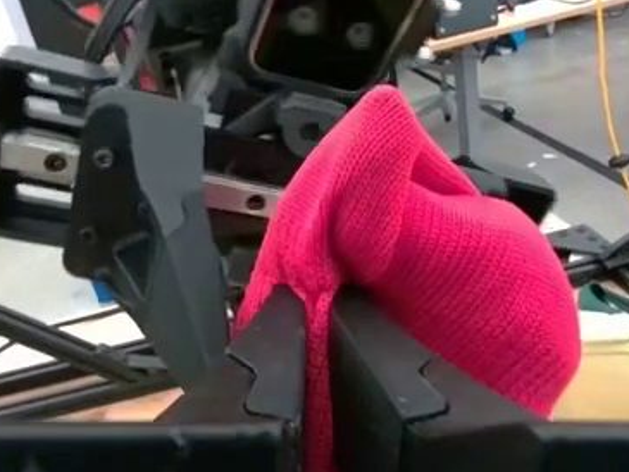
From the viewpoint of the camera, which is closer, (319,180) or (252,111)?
(319,180)

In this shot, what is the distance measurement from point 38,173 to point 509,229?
5.37 inches

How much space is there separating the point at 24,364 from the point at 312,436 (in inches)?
25.67

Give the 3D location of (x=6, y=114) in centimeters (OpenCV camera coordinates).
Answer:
(-9.4, -3.7, 15.8)

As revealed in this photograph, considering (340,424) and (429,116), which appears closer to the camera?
(340,424)

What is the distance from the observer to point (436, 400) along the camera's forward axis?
2.53 inches

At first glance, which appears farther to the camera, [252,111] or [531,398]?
[252,111]

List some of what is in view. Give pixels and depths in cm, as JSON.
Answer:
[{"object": "red cloth", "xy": [440, 262], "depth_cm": 10.4}]

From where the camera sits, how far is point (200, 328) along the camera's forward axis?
0.119 meters

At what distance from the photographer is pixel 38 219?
175 mm

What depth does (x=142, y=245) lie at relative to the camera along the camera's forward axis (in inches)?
5.65

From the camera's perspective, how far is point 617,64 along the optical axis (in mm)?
3692

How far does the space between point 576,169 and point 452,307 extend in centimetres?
280.8

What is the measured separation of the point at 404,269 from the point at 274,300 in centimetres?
2.4

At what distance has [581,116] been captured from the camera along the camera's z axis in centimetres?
309.2

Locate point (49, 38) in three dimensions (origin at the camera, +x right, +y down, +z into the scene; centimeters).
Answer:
(-216.8, -161.3, 424.5)

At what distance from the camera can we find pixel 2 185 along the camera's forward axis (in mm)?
170

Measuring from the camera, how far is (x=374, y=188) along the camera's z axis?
0.318ft
